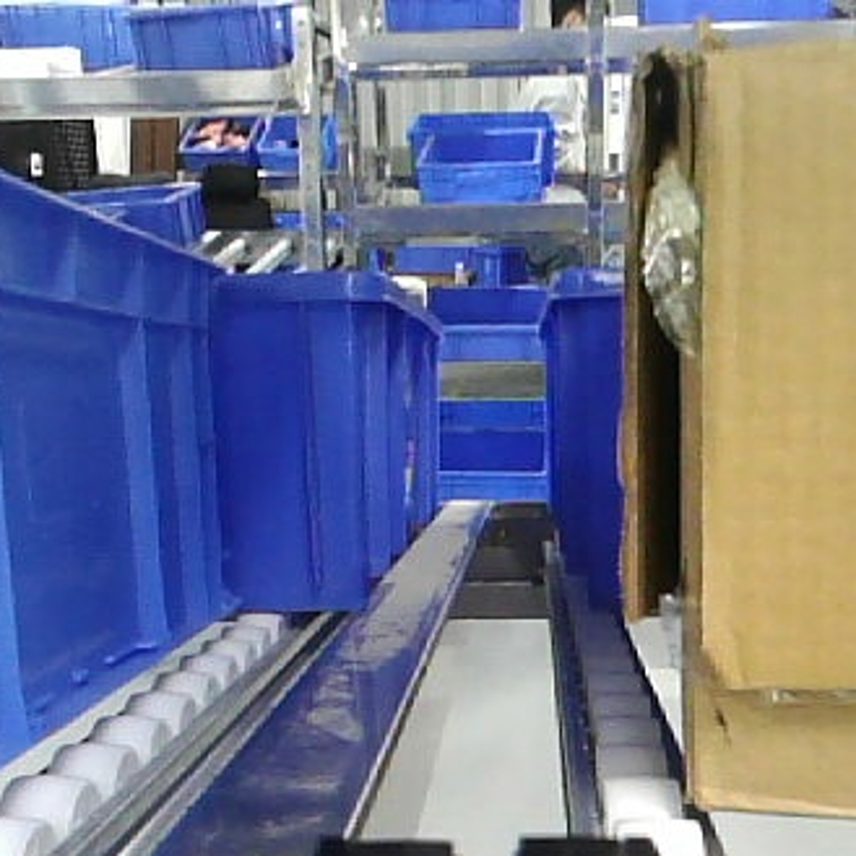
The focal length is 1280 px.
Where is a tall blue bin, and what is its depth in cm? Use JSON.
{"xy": [313, 422], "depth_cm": 62.6}
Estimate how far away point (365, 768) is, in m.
0.460
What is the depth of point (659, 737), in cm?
42.0
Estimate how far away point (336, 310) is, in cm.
62.2
